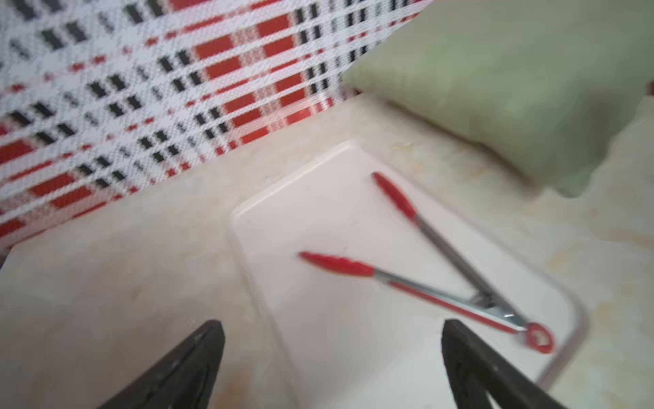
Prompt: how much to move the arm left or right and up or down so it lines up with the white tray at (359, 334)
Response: Right: 3.1 centimetres, then down: 13.6 centimetres.

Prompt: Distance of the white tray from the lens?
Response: 24.0 centimetres.

